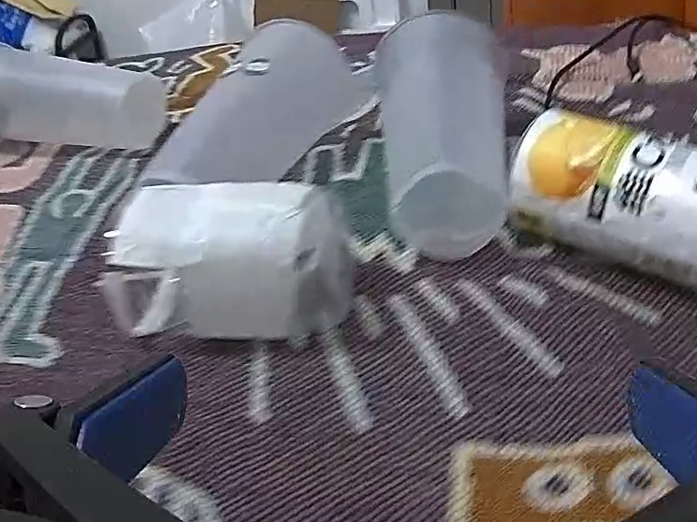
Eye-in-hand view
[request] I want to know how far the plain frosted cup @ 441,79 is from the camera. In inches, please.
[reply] Roughly 14.8 inches.
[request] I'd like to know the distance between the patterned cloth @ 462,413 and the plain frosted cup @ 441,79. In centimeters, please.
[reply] I get 18.8 centimeters.
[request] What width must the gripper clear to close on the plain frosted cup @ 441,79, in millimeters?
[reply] Approximately 61 millimeters.
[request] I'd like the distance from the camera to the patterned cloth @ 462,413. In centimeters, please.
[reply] Maybe 25.9 centimeters.
